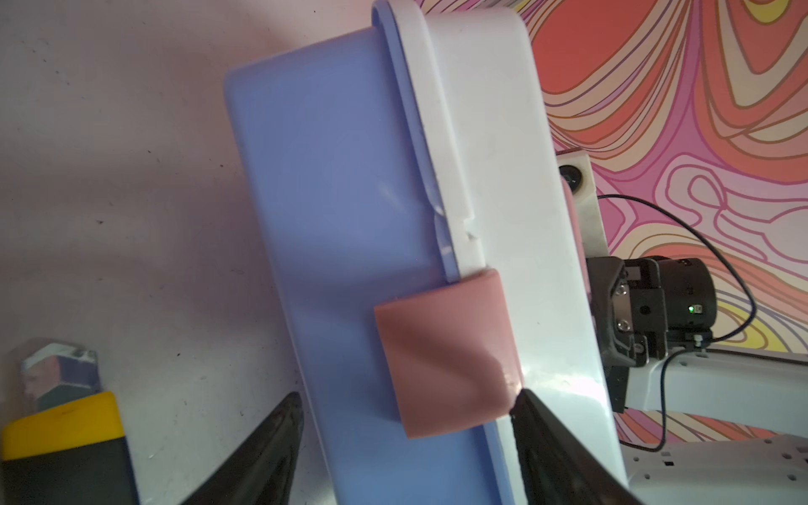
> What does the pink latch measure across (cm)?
approx. 4.2 centimetres
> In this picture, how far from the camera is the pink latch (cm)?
approx. 9.2 centimetres
